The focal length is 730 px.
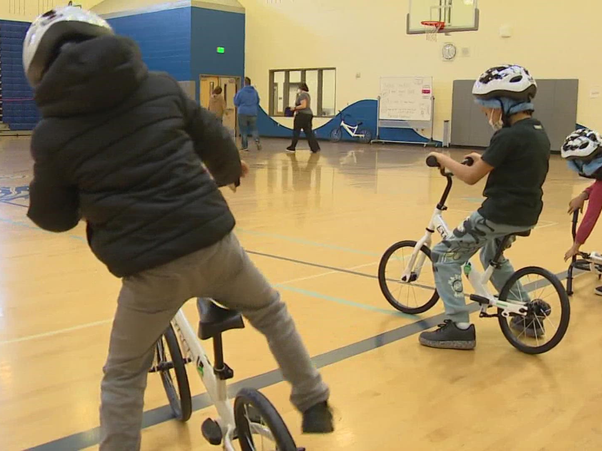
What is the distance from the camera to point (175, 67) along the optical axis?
2173 cm

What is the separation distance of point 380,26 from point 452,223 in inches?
549

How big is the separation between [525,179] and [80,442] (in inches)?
89.1

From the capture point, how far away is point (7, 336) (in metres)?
3.67

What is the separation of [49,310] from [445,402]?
232 centimetres

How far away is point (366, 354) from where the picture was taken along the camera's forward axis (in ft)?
11.6

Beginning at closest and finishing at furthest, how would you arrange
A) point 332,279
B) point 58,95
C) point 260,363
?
point 58,95
point 260,363
point 332,279

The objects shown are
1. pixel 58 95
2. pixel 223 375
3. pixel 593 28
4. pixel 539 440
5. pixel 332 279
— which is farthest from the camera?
pixel 593 28

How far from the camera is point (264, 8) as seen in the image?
22744 millimetres

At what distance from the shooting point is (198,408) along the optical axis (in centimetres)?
286

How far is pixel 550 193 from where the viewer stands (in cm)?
1003

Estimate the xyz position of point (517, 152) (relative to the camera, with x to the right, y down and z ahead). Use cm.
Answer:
(101, -34, 343)

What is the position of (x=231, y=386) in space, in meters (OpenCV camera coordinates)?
(-0.30, 0.69, 3.11)

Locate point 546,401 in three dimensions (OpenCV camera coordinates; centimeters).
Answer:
(100, 72, 302)

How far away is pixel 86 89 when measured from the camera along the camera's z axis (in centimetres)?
167

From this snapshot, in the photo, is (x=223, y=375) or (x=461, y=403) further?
(x=461, y=403)

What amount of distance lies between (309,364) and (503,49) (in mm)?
17182

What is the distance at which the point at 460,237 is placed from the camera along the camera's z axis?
363cm

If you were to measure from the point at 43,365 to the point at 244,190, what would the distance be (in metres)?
6.38

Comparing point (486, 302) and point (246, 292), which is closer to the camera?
point (246, 292)

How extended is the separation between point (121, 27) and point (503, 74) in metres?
21.4

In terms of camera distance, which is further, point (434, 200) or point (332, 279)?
point (434, 200)

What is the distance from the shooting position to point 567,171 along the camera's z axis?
13862 millimetres
